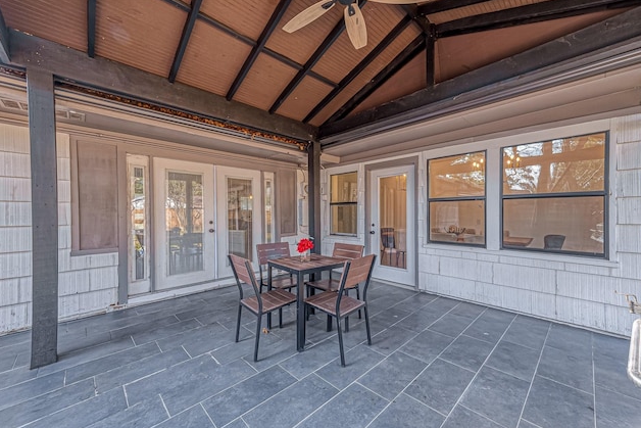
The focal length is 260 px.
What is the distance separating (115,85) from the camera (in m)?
2.46

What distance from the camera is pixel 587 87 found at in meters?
2.54

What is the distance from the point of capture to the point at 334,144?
174 inches

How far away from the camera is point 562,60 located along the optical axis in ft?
7.31

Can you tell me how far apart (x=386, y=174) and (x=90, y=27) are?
4103 mm

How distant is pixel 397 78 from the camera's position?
3488 millimetres

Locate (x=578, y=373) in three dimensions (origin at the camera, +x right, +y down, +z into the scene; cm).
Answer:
(208, 128, 208)

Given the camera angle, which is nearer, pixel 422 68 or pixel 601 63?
pixel 601 63

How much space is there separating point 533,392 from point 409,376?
0.85 metres

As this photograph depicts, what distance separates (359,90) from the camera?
3.68 metres

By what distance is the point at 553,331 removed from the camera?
282 cm

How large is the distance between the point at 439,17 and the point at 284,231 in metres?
4.23

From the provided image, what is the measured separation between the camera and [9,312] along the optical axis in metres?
2.94

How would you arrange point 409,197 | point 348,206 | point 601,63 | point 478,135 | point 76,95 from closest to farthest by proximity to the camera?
point 601,63 < point 76,95 < point 478,135 < point 409,197 < point 348,206

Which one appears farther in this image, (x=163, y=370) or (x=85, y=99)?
(x=85, y=99)

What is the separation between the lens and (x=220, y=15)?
89.9 inches

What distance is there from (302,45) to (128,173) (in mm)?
3004

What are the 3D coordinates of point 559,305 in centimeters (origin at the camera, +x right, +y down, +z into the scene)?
(279, 107, 301)

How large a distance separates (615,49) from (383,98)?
7.35 ft

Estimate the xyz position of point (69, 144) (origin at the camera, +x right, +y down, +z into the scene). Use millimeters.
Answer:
(-3130, -868, 3277)

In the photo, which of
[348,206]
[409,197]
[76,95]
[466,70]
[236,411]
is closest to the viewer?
[236,411]

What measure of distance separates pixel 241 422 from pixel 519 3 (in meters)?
4.14

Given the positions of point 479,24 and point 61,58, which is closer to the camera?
point 61,58
